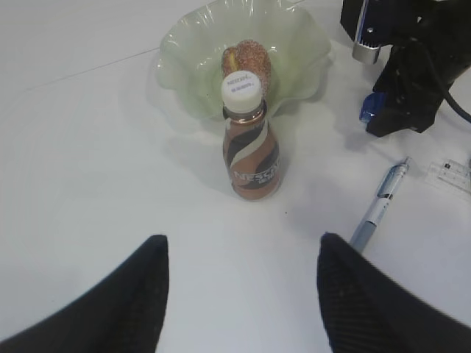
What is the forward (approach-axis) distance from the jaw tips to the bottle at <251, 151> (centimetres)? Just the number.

20.6

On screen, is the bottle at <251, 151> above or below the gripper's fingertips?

above

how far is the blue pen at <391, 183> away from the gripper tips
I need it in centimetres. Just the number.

31.5

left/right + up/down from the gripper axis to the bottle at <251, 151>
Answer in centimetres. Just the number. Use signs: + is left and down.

-1.0, 3.2

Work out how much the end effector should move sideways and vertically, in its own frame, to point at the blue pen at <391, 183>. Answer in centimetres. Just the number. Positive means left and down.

-16.2, 8.6

